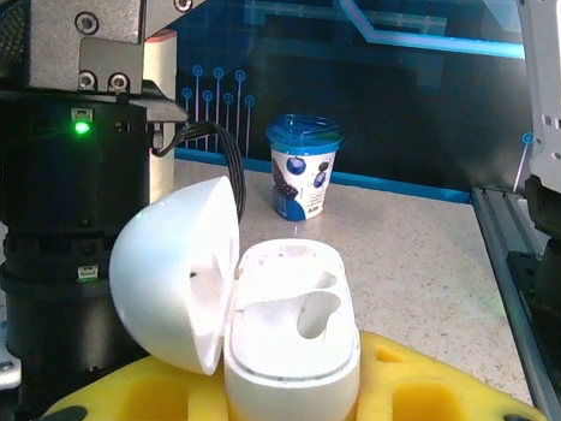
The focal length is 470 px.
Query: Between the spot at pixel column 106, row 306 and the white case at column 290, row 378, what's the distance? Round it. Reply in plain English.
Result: That's roughly 5 inches.
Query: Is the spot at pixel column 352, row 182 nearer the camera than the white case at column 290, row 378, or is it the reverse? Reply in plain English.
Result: The closer one is the white case at column 290, row 378.
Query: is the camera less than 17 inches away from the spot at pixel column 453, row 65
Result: no
